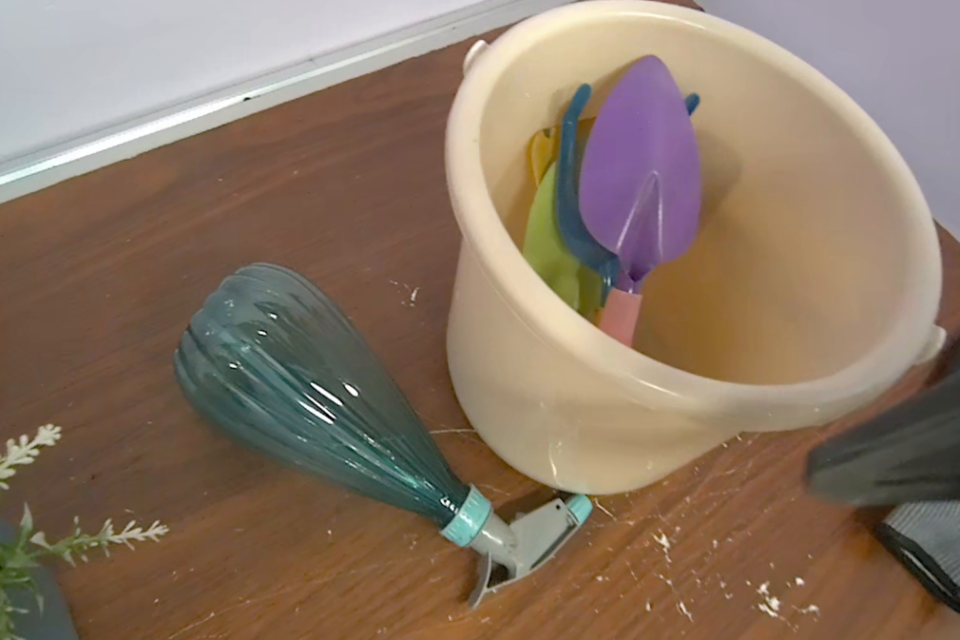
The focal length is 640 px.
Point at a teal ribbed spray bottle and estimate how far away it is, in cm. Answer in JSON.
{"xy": [302, 395], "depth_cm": 32.6}
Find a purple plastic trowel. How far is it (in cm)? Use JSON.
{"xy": [640, 176], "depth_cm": 33.1}
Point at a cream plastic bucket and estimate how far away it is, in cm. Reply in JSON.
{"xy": [507, 357], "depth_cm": 29.7}
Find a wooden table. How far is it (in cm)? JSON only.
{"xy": [212, 632], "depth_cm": 32.9}
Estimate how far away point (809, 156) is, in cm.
34.3
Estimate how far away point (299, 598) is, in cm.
34.3
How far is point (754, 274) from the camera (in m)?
0.372
